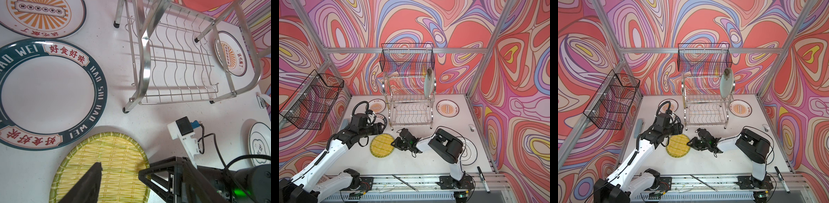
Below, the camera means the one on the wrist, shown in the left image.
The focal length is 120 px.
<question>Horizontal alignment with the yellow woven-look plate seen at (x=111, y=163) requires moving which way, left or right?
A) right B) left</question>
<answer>B</answer>
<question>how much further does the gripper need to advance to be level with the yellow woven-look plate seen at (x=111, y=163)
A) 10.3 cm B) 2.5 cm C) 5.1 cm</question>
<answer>A</answer>
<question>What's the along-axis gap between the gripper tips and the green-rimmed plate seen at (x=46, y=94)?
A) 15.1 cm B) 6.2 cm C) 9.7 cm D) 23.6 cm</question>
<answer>A</answer>
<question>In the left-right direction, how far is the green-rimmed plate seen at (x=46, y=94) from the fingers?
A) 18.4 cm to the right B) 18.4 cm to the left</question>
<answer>B</answer>
